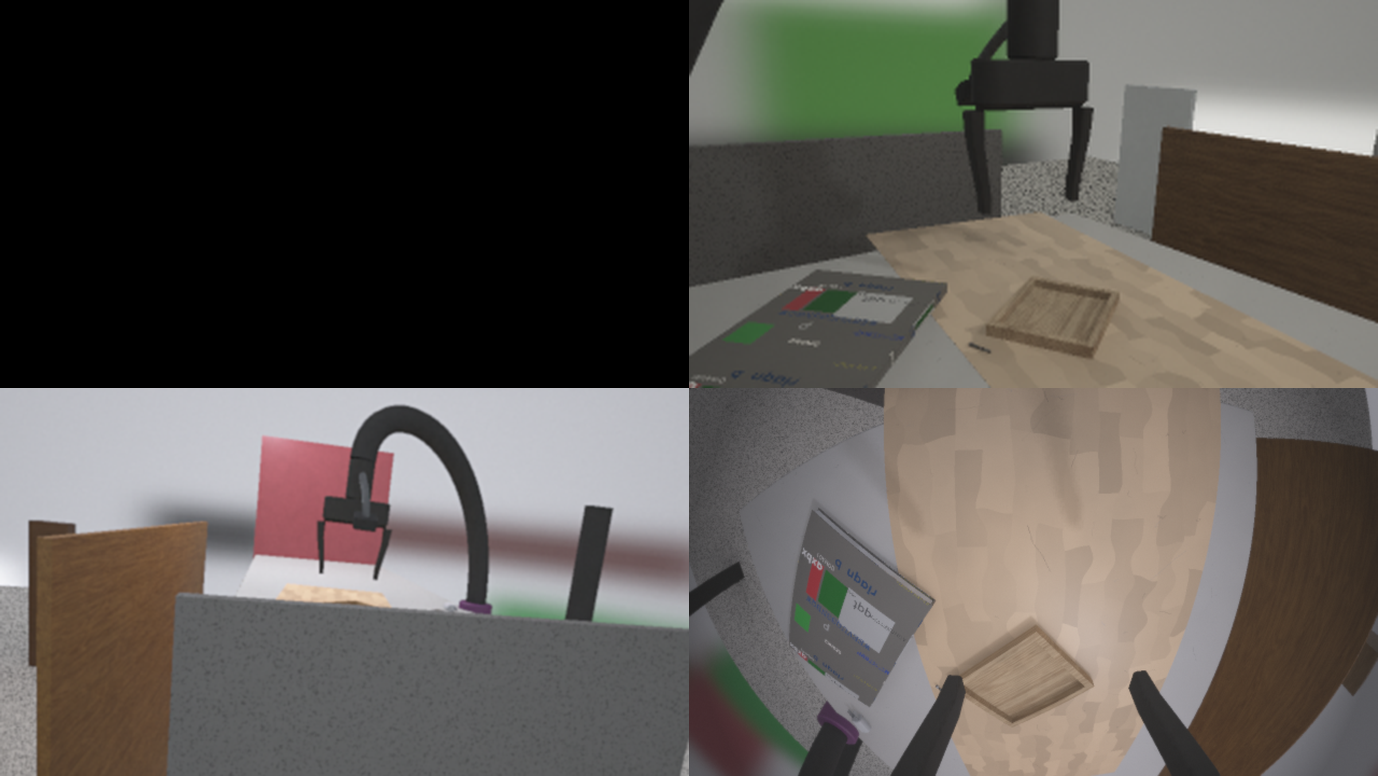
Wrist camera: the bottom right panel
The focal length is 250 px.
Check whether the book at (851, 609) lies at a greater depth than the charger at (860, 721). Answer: no
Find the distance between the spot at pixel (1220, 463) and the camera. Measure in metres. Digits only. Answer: 0.171
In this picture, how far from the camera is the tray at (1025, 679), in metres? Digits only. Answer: 0.260
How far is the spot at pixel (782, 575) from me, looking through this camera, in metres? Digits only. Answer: 0.201
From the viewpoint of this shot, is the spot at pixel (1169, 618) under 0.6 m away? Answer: yes
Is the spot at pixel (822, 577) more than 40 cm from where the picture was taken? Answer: no
